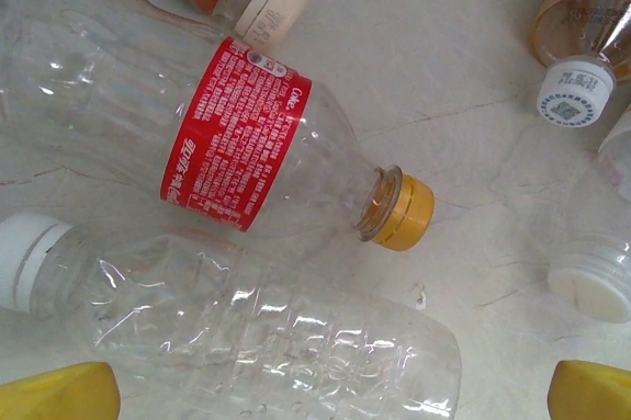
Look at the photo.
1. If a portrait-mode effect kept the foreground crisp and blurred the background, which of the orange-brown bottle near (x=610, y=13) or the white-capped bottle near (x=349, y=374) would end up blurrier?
the orange-brown bottle
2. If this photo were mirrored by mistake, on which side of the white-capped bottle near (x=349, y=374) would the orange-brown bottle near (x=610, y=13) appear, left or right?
left
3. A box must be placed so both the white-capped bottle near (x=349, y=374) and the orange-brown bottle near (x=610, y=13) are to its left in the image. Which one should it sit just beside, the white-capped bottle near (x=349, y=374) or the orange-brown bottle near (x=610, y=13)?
the orange-brown bottle
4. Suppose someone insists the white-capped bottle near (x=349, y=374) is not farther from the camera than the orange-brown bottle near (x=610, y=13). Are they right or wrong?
right
